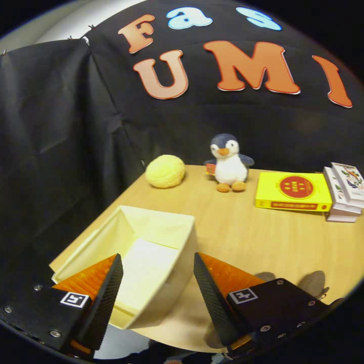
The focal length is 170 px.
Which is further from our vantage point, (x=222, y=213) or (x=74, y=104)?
(x=74, y=104)

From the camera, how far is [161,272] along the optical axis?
36.5 cm

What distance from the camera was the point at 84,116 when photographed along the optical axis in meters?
0.858

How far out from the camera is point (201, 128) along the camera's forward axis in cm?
85.2

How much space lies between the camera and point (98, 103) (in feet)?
2.887

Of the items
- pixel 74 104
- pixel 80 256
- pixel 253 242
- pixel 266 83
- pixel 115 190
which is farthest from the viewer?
pixel 115 190

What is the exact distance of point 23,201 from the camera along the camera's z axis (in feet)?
1.862

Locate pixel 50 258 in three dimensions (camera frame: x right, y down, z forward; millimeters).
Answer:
(-778, 541, 668)

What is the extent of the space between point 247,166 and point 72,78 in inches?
47.00

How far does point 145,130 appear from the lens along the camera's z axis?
1.045 m

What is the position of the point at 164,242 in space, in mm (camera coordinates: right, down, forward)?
(-44, 186, 417)

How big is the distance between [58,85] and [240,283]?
4.108ft

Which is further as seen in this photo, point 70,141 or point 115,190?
point 115,190

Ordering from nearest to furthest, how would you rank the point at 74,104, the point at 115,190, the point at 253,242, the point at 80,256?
the point at 80,256
the point at 253,242
the point at 74,104
the point at 115,190

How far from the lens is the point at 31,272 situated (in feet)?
1.706

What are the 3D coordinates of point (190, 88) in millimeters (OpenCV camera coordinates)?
(65, -546, 719)

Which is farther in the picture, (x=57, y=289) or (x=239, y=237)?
(x=239, y=237)

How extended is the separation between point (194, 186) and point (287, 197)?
378 millimetres

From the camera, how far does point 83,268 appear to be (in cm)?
27.6

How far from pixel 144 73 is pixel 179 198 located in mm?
843

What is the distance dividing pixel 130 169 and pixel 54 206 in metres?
0.595

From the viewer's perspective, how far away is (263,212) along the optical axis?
0.485 m

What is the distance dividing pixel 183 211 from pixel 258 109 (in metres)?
0.603
